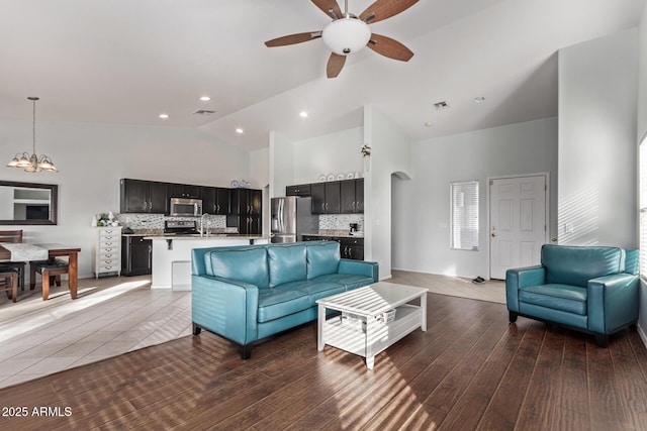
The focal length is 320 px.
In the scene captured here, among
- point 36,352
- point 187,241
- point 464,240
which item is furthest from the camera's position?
point 464,240

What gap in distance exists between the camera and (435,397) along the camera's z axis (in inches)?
81.8

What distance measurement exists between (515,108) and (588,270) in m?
3.08

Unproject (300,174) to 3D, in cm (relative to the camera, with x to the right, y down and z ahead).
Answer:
(-58, -106, 805)

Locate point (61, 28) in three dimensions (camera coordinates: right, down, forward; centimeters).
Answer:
(-272, -194, 328)

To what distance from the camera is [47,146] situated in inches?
238

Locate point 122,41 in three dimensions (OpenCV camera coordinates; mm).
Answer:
(-2294, -1988, 3611)

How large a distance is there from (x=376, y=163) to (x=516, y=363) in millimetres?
4159

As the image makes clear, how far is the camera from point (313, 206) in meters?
7.25

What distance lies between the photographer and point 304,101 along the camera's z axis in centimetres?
604

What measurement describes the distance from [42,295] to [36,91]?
9.84ft

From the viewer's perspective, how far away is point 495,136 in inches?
239

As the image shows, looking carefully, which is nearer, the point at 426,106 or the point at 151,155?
the point at 426,106

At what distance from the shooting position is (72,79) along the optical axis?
4344mm

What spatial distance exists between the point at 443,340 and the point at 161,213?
6551mm

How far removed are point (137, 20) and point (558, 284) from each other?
546 cm

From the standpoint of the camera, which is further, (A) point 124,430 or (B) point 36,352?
(B) point 36,352

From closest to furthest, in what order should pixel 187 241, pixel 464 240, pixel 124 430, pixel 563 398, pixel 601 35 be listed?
pixel 124 430 < pixel 563 398 < pixel 601 35 < pixel 187 241 < pixel 464 240

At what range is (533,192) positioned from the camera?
5707mm

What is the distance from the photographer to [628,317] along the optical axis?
3.13 metres

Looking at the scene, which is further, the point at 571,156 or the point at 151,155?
the point at 151,155

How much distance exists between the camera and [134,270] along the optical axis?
6.50 meters

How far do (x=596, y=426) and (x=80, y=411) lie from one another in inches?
119
